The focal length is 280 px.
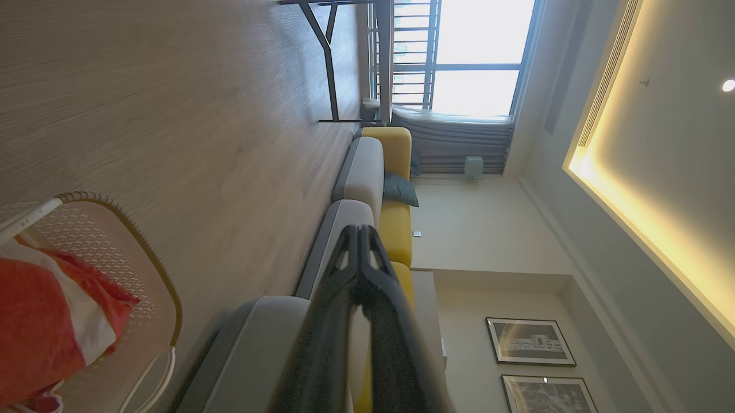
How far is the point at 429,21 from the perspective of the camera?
3.29 meters

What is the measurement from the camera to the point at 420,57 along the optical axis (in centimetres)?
352.2

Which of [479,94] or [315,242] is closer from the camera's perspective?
[315,242]

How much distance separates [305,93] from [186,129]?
93.8 cm

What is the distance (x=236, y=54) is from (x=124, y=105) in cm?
45.5

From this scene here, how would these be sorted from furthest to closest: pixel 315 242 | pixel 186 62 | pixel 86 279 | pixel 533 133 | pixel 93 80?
pixel 533 133 > pixel 315 242 > pixel 186 62 > pixel 93 80 > pixel 86 279

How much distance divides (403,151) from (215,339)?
2.75 metres

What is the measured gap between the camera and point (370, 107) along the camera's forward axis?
3.69 metres

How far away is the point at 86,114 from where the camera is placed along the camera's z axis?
1.467ft

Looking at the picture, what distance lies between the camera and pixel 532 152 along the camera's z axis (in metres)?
3.57

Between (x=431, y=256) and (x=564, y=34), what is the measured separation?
269.0cm

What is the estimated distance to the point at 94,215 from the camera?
34.7 cm

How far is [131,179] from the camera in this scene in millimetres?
531

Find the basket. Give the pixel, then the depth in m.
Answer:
[155, 310], 0.447 m

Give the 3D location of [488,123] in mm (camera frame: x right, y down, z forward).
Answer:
(1561, -953, 3540)

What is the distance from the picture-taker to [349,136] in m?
2.83

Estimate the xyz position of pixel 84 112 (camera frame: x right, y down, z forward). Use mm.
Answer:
(-460, -142, 444)

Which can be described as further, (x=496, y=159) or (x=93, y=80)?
(x=496, y=159)
